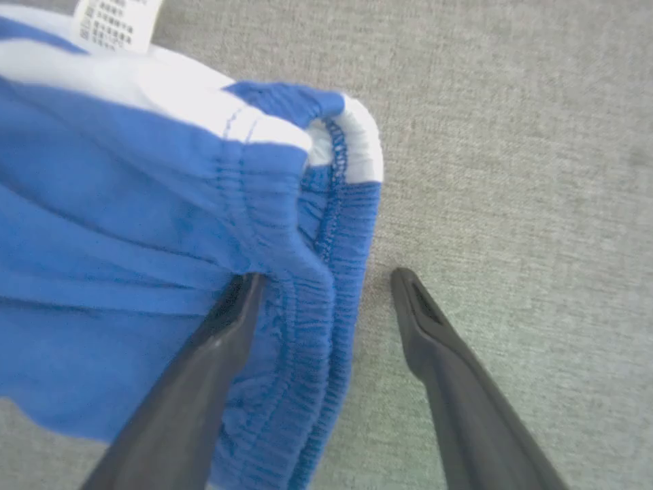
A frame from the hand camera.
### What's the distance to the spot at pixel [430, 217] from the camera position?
Maybe 10.4 centimeters.

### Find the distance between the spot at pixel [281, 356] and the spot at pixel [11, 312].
They're about 8.8 centimeters apart.

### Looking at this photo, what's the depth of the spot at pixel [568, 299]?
10.4 centimeters from the camera.

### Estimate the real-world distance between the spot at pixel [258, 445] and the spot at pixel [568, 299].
Estimated: 10.3 centimeters.

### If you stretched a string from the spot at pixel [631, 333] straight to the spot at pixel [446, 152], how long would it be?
Estimated: 8.0 centimeters.

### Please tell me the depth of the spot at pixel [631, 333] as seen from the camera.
10.4 centimeters or so.

